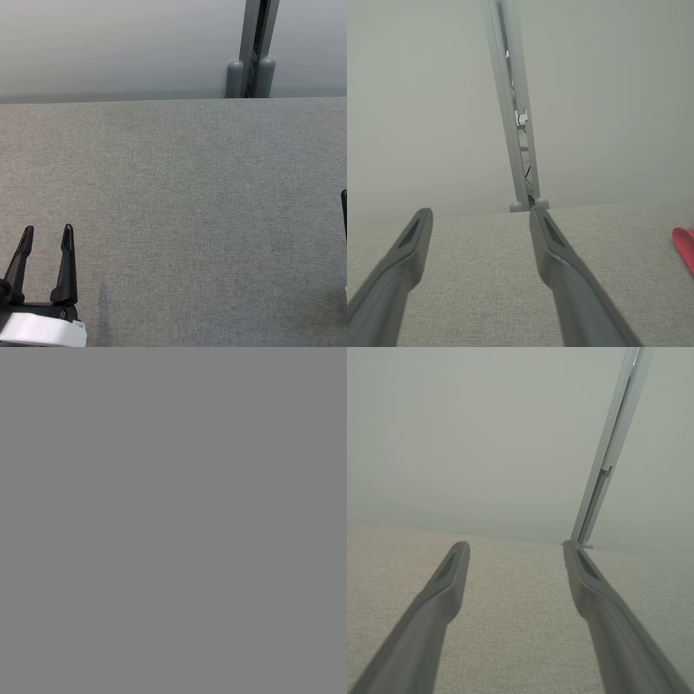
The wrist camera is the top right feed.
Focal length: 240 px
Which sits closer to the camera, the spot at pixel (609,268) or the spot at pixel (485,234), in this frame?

the spot at pixel (609,268)

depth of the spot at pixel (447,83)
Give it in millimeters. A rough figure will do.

594 millimeters

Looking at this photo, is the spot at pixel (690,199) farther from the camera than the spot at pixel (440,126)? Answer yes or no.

no

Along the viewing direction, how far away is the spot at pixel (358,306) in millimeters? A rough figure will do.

56 millimeters

